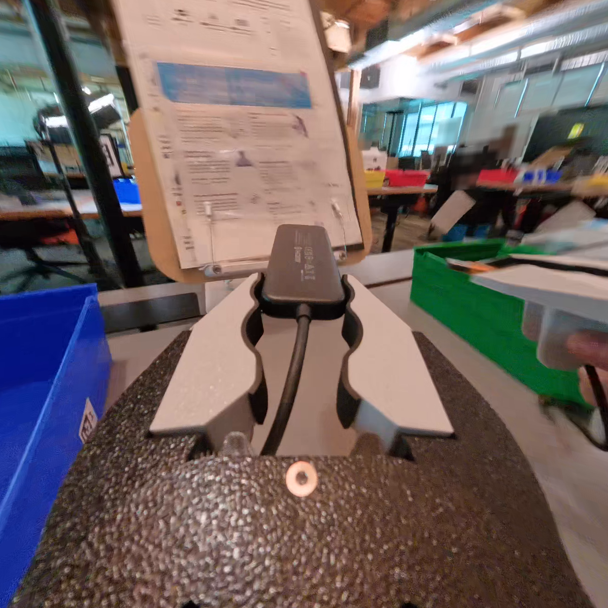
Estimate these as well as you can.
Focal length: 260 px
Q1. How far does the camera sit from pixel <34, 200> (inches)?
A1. 49.2

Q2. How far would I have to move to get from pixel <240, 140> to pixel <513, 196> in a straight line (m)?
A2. 3.709

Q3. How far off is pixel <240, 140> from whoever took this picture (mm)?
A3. 363

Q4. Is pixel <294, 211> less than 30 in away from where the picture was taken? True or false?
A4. true

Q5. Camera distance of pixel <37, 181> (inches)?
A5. 76.9

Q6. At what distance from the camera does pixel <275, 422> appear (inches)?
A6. 3.4

